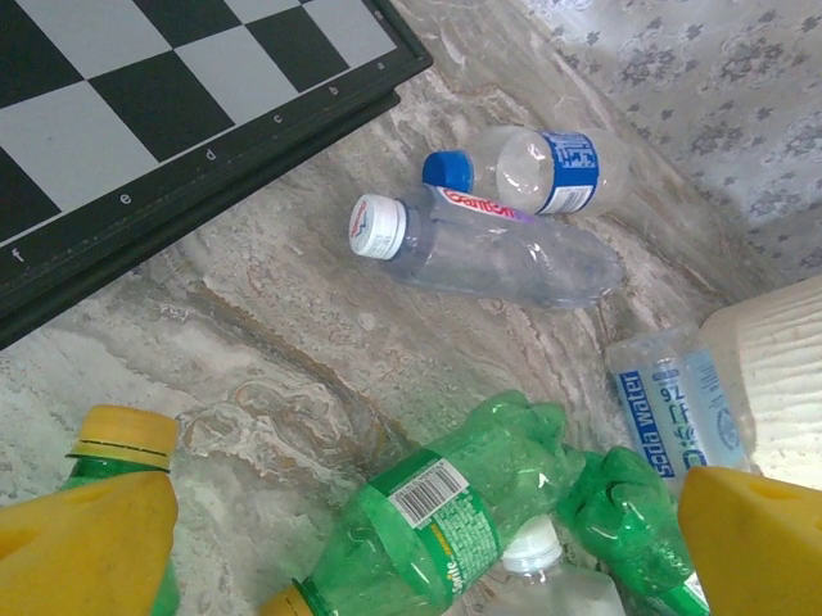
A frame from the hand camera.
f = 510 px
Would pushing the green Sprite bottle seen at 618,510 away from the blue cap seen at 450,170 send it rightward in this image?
yes
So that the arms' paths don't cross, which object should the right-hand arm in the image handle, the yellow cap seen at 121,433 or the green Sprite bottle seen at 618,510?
the green Sprite bottle
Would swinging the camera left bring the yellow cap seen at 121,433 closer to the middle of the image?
yes
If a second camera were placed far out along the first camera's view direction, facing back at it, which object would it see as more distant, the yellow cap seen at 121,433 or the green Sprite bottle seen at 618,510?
the yellow cap
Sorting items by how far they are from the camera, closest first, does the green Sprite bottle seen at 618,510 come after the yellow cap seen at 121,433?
yes
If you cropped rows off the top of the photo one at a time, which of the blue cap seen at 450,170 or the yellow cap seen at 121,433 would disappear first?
the blue cap
